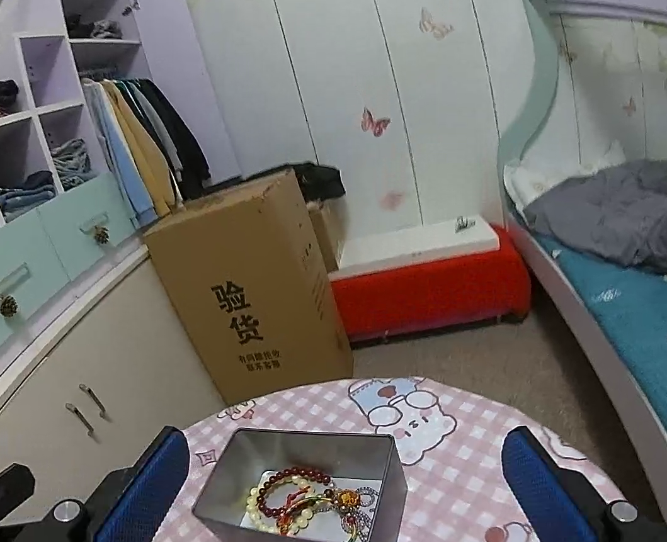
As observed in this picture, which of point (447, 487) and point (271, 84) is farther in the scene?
point (271, 84)

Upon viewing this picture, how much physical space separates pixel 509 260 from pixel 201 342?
115.3 cm

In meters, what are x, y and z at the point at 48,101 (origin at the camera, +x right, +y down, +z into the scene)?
(-1.006, -0.645, 1.012)

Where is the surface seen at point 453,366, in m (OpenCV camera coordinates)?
(0.461, 0.357, 1.409)

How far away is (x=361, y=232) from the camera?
1777 mm

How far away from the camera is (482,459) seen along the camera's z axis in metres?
0.285

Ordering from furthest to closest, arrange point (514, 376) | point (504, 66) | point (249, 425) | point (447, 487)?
point (504, 66), point (514, 376), point (249, 425), point (447, 487)

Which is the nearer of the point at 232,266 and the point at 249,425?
the point at 249,425

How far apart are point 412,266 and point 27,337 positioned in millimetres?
1291

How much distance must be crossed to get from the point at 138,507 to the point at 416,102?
1.665 metres

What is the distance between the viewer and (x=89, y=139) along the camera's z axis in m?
1.088

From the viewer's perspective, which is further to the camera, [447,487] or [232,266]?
[232,266]

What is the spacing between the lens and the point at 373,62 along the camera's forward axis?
1.444 meters

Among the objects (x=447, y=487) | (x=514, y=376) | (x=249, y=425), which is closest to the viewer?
(x=447, y=487)

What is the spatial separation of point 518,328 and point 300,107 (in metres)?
1.303

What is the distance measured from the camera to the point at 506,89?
140.6cm

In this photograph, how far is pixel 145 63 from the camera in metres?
1.408

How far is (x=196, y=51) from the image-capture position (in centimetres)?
140.1

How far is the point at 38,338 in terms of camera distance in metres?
0.758

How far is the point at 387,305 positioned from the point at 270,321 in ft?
1.691

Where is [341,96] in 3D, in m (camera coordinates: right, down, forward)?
(0.027, -0.736, 1.523)

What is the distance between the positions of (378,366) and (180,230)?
930 mm

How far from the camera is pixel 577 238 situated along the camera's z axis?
1.079 metres
